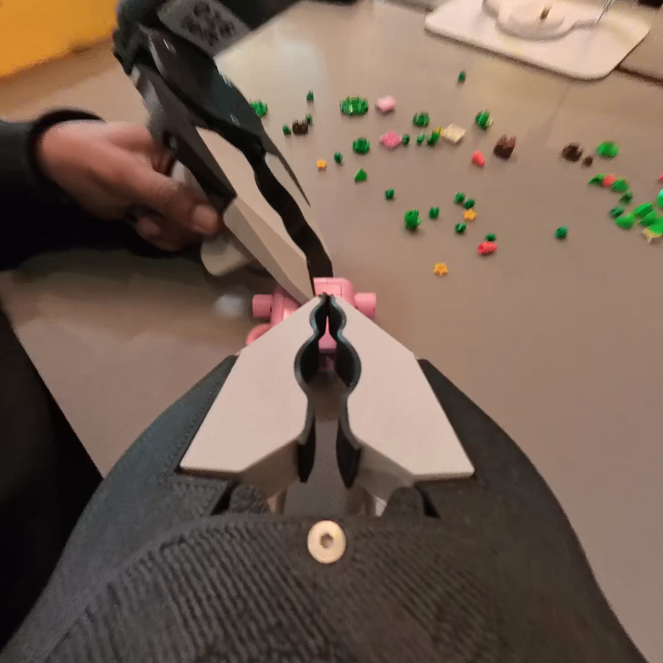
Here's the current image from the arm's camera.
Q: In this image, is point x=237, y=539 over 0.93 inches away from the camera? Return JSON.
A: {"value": true}
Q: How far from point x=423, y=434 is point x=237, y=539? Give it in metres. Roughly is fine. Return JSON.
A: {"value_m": 0.04}
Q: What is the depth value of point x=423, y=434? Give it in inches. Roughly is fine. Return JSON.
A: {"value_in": 3}
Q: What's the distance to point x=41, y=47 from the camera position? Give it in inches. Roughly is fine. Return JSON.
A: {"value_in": 15}
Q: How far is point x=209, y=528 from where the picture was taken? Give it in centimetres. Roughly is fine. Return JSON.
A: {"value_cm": 5}
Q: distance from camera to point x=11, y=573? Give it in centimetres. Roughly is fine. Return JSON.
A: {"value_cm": 14}
